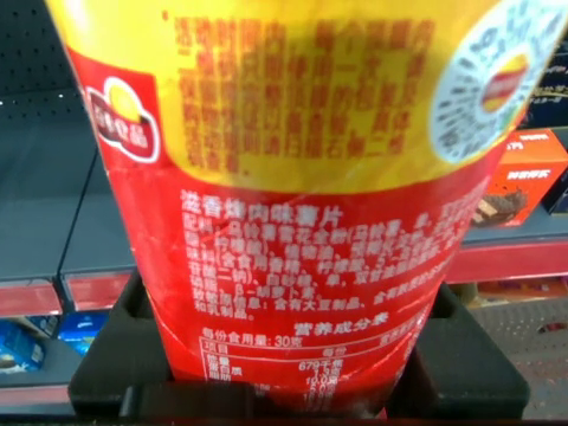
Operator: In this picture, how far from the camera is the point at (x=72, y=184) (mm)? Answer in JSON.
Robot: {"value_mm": 506}
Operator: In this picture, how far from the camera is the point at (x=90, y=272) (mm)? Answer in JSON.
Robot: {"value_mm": 416}
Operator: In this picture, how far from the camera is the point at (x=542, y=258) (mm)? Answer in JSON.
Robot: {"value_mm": 432}
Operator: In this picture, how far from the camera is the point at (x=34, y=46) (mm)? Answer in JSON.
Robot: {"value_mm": 512}
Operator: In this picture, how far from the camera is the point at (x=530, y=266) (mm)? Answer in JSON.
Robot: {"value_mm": 437}
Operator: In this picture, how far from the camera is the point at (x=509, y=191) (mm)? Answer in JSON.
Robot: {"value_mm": 393}
